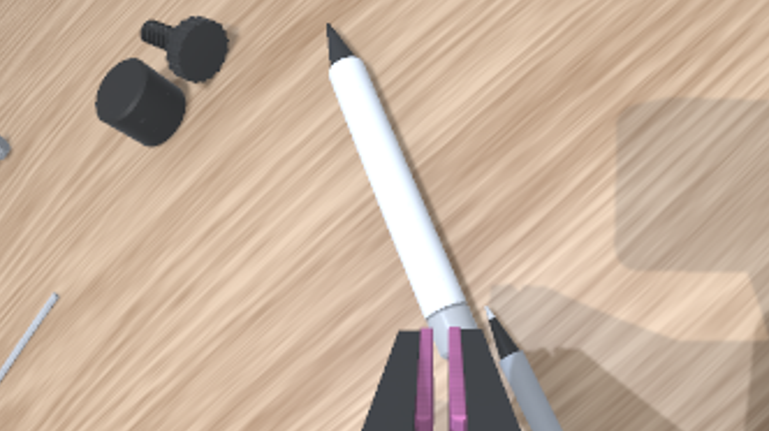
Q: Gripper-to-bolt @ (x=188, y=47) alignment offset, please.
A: left 3.5 inches, up 2.4 inches
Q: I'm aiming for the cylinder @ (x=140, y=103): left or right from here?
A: left
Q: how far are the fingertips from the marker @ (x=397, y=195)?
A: about 2.7 inches
